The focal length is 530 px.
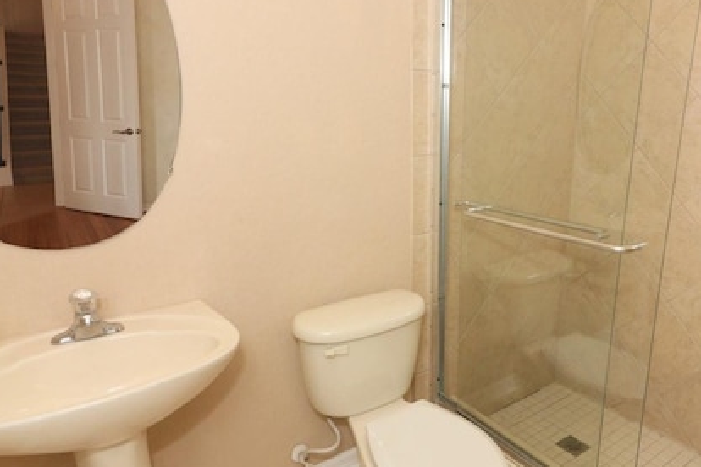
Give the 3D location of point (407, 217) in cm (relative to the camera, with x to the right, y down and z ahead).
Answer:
(20, -6, 186)

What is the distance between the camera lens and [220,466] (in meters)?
1.67

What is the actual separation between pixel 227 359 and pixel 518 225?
1031 mm

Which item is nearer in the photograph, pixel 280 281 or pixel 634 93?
pixel 634 93

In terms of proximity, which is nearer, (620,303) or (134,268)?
(134,268)

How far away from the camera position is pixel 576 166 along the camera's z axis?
157 centimetres

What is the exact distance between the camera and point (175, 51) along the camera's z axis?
1396 mm

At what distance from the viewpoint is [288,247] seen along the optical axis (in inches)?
64.7

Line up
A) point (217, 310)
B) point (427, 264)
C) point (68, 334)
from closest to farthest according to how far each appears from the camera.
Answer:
1. point (68, 334)
2. point (217, 310)
3. point (427, 264)

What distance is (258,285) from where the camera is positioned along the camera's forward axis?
161 centimetres

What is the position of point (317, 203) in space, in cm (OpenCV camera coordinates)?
(-10, -9, 166)

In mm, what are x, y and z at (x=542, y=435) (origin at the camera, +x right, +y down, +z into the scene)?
(649, 684, 1709)

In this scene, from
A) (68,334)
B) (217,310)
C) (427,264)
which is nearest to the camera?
(68,334)

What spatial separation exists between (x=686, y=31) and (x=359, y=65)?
3.62 ft

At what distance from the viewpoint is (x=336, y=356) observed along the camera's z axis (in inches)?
61.6

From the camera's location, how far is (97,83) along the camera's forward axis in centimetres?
138

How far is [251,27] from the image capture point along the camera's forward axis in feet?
4.83

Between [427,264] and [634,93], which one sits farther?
[427,264]

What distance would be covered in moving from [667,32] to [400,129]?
0.96 m

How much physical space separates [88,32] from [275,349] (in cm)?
98

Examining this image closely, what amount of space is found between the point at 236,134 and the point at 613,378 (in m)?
1.29

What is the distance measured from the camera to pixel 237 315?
160cm

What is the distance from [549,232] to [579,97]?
1.39 ft
